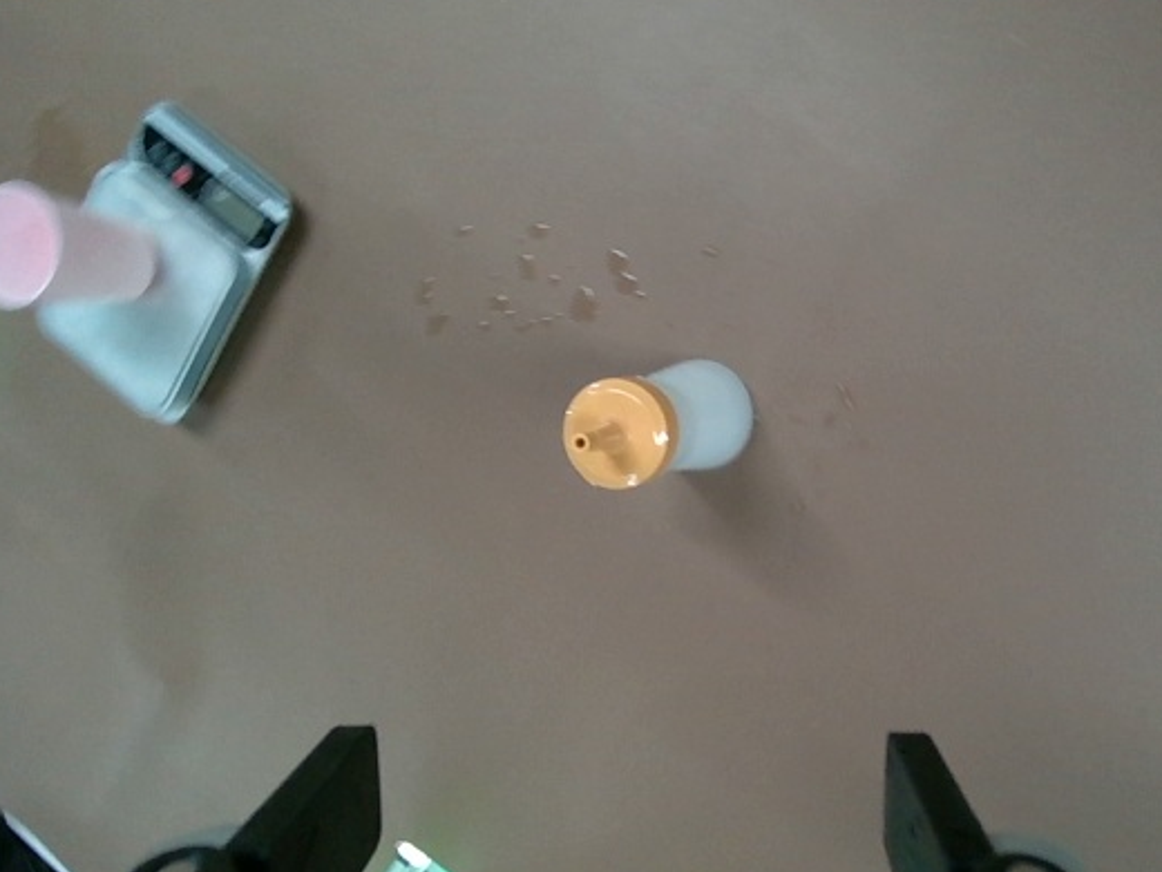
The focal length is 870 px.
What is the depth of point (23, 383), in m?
0.715
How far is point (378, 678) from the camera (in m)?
0.648
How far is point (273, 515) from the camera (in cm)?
66.0
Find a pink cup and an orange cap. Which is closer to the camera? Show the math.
Pink cup: at (43, 251), depth ≈ 54.5 cm
Orange cap: at (617, 430), depth ≈ 40.4 cm
Comparison: 40.4 < 54.5
Answer: orange cap
